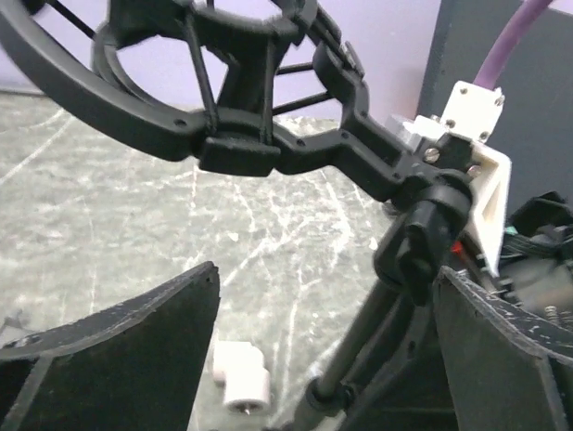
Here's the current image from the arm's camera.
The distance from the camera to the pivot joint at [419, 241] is 11.1 cm.
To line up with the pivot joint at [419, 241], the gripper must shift right.
